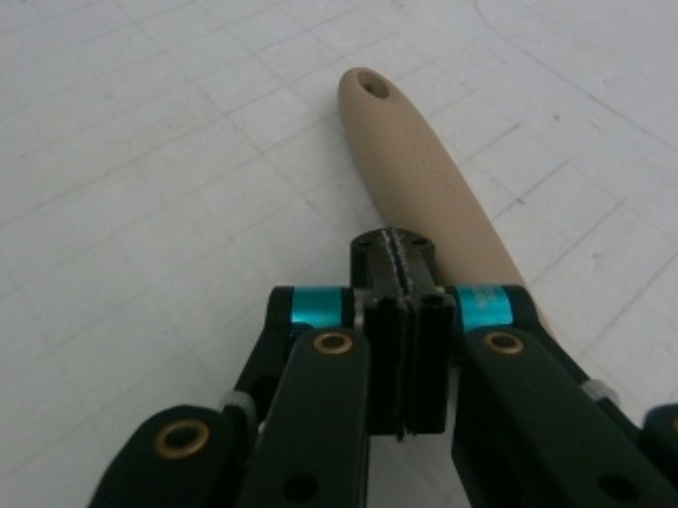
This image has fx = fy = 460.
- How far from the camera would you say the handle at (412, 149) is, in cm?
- Looks like 10.4 centimeters.
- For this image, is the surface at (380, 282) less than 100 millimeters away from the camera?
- yes
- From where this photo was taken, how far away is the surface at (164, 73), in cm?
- 15.1 centimeters, roughly.
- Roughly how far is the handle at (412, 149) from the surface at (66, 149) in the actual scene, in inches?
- About 3.9 inches.
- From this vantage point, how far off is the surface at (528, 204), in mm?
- It's about 130 millimeters away.
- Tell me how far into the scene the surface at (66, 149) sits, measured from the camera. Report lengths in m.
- About 0.133 meters from the camera.
